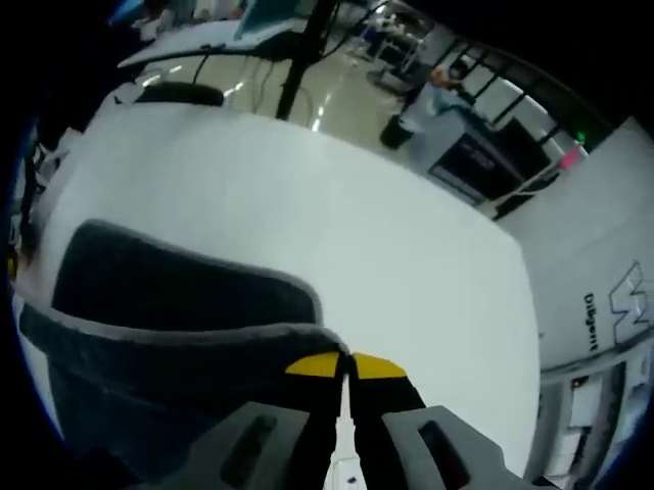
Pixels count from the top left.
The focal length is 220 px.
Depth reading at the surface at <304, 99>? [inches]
66.1 inches.
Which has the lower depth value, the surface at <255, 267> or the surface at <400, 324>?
The surface at <255, 267>.
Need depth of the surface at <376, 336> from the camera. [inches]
8.6 inches.
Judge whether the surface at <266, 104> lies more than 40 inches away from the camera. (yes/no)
Yes.
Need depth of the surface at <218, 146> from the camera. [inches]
9.1 inches.
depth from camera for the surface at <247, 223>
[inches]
8.3 inches.
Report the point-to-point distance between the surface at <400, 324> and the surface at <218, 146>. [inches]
12.9 inches.
